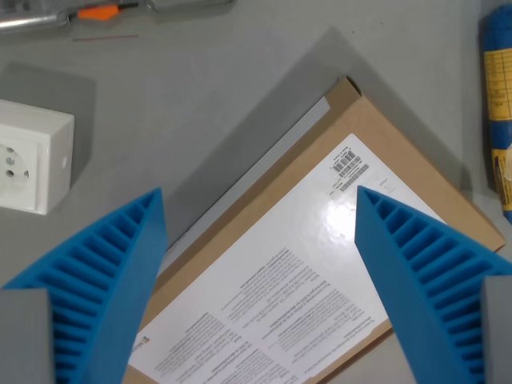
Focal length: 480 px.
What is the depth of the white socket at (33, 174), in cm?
34.4
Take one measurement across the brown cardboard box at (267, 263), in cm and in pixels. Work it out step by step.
Real size ≈ 16.0 cm
Endpoints: (212, 207), (357, 354)
Size in pixels = √((357 − 212)² + (354 − 207)²) = 206 px
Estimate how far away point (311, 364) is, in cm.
38.2
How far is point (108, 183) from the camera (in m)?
0.379
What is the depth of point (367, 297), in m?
0.353
